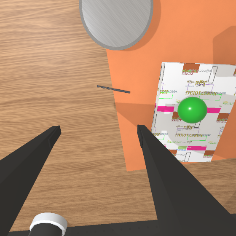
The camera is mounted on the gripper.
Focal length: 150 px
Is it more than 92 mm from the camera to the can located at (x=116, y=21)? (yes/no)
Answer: yes
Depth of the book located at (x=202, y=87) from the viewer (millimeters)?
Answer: It's about 225 mm away.
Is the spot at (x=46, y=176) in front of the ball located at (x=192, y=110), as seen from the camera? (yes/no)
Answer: no
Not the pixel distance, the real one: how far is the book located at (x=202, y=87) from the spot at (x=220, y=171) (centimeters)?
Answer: Somewhere around 21.9 cm.
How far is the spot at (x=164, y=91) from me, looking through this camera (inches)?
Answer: It's roughly 9.0 in from the lens.
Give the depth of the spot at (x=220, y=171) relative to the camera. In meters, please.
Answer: 0.326 m, roughly.
